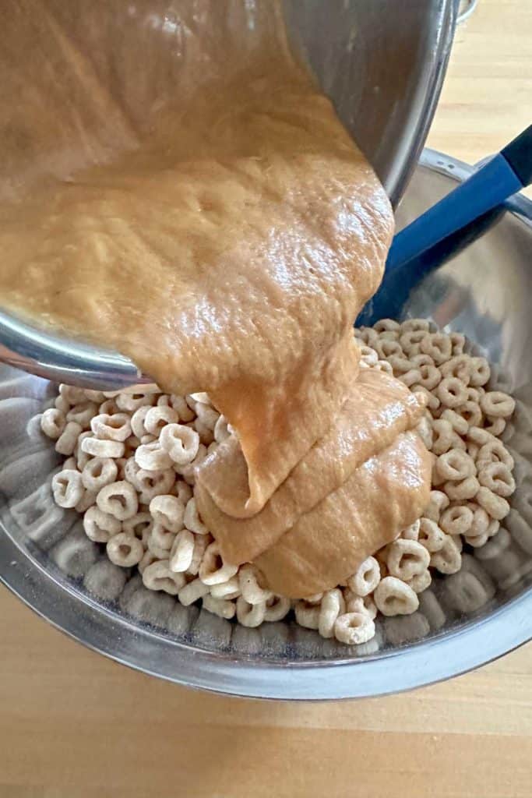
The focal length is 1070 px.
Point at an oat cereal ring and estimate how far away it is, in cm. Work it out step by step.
Location: (330, 612)
Edges: (323, 637), (336, 587)
Size in pixels = sqrt((336 - 323)^2 + (637 - 587)^2) = 52 px
Actual size ≈ 1.6 cm
Distance from the camera = focal length * actual size / size in pixels = 1070 * 1.6 / 52 = 32.9 cm
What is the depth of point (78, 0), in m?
0.29
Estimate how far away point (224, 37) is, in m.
0.30
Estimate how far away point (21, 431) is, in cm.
37.2
